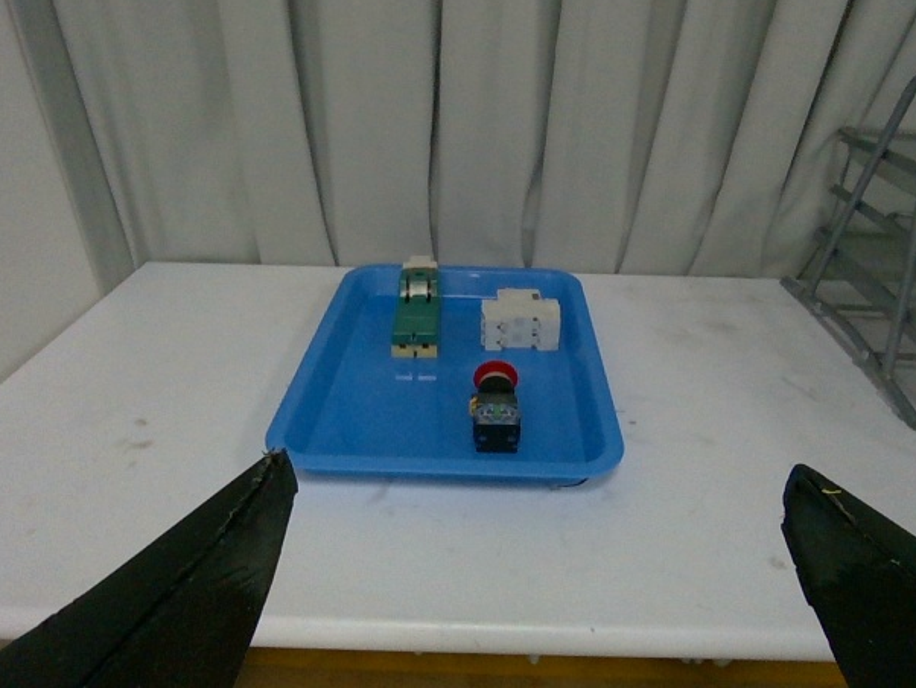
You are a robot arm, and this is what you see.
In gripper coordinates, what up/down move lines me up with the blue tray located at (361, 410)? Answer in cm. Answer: 25.1 centimetres down
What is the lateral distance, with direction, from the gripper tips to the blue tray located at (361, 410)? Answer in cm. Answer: 10.6 centimetres left
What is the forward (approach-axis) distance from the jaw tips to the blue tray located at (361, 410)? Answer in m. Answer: about 0.342 metres
